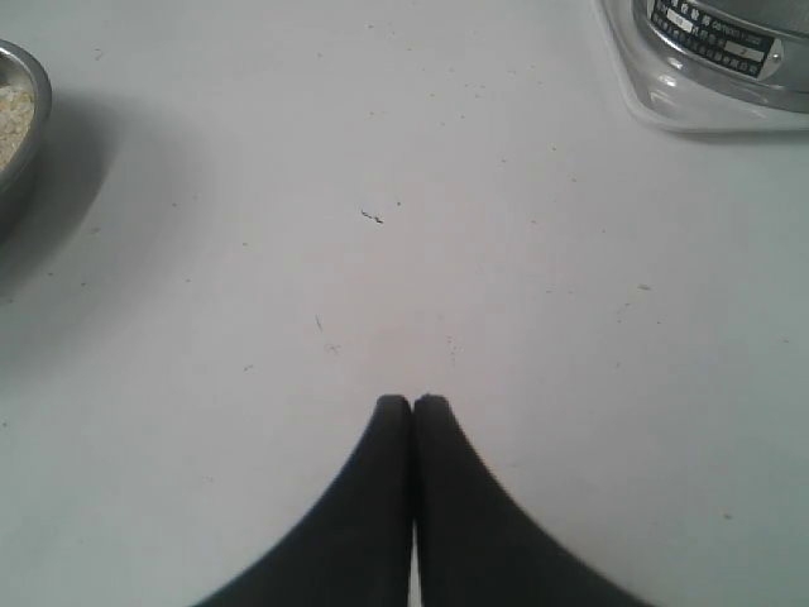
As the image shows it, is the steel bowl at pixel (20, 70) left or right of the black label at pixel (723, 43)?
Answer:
left
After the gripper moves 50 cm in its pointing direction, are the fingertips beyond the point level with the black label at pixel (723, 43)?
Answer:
yes
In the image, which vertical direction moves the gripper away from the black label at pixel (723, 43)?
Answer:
down
